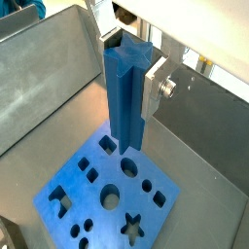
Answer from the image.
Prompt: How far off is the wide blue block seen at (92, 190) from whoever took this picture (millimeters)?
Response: about 331 mm

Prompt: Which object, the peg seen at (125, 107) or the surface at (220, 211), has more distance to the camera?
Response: the surface at (220, 211)

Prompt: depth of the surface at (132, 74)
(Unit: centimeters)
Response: about 12.1 cm

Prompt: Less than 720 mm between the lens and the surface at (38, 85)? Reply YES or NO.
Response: YES

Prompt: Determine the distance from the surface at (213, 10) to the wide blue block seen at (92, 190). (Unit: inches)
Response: about 12.6 in

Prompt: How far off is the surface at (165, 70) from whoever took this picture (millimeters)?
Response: about 107 mm

